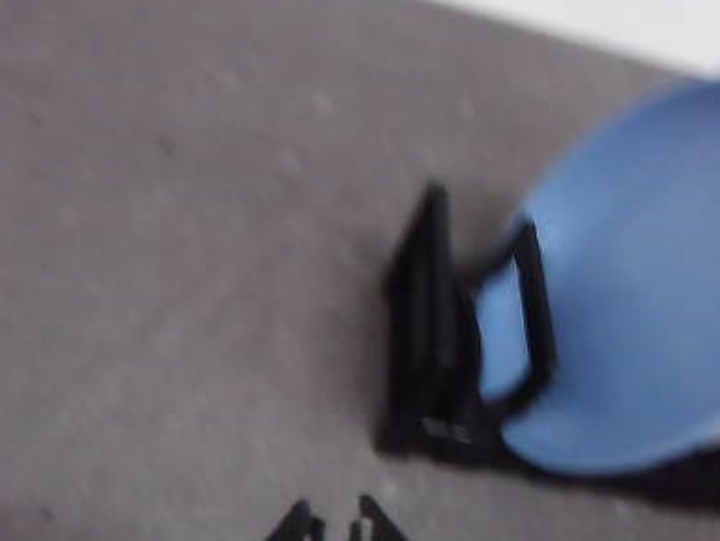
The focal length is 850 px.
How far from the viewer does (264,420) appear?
15.82 inches

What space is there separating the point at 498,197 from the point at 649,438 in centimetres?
25.9

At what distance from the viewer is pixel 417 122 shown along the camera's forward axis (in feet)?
1.994

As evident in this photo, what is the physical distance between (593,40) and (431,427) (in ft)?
1.620

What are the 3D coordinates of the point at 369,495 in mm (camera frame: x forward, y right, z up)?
(390, 4, -105)

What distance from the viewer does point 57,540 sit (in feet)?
1.095

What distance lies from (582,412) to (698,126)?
0.150 metres

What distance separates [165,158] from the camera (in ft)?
1.657

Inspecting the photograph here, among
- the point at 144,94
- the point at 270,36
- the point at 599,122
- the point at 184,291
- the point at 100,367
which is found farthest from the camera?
the point at 599,122

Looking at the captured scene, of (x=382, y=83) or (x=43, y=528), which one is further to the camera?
(x=382, y=83)

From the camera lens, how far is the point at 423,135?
0.599 meters

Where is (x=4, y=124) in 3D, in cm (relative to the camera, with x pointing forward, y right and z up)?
(48.3, -20.1, 8.2)

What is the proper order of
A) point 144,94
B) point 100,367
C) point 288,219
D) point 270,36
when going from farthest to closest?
1. point 270,36
2. point 144,94
3. point 288,219
4. point 100,367

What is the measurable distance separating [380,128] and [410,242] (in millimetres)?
152

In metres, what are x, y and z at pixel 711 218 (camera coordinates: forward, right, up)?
(0.409, 0.165, 0.024)

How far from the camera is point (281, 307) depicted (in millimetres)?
453

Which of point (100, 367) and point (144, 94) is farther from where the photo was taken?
point (144, 94)

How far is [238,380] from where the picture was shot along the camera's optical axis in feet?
1.355

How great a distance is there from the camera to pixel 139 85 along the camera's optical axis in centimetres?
54.3

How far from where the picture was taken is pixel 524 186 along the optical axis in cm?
59.2

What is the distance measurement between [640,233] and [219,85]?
28.7 centimetres

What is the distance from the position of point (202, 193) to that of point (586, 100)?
0.354 metres

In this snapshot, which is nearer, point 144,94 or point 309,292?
point 309,292
